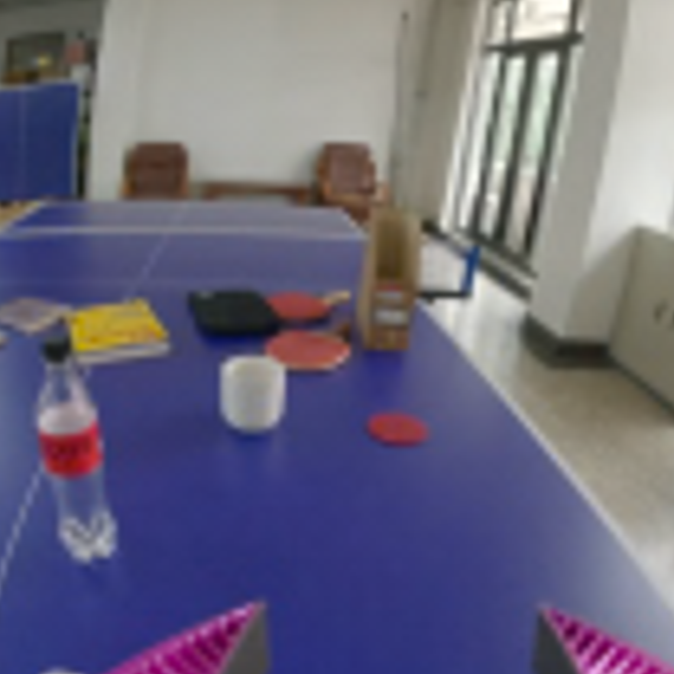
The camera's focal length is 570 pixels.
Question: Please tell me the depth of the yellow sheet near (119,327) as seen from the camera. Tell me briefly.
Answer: The camera is 44.4 inches from the yellow sheet near (119,327).

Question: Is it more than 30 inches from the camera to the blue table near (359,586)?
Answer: No

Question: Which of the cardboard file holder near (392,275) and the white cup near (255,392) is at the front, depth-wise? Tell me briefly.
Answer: The white cup.

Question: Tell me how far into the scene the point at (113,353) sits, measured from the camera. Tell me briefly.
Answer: About 40.6 inches from the camera.

